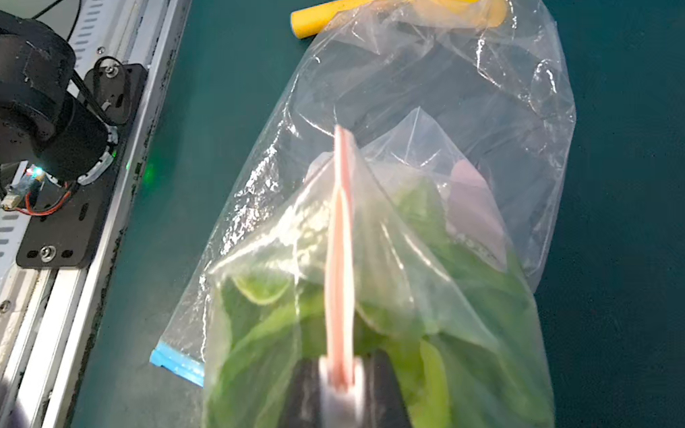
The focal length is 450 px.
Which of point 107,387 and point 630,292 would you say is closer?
point 630,292

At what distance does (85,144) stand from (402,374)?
376 mm

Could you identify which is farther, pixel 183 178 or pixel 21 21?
pixel 183 178

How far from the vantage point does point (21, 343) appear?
1.246ft

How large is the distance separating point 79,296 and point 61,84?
0.555 feet

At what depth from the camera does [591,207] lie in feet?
1.116

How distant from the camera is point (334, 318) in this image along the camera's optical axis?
0.099m

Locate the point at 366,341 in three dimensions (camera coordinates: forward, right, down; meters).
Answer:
(0.104, 0.005, 0.025)

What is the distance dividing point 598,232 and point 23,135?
41.6 centimetres

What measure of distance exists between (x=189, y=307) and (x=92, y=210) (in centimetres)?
12.9

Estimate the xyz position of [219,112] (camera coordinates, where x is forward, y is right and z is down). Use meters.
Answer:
(0.436, -0.123, -0.096)

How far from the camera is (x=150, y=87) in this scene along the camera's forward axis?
459mm

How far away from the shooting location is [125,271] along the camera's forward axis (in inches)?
15.47

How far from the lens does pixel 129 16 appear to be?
1.670 feet

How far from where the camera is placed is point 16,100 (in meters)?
0.296

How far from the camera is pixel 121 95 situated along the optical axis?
0.447m

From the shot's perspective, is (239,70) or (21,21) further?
(239,70)

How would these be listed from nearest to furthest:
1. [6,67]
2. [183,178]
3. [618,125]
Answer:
[6,67], [618,125], [183,178]

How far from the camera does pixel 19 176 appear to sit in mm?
416

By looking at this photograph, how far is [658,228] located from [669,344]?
71 millimetres

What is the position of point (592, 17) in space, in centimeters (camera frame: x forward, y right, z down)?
(39.9, 22.6, -16.7)

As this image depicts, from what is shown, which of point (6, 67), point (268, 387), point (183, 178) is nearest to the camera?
point (268, 387)

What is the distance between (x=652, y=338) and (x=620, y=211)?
7.8cm
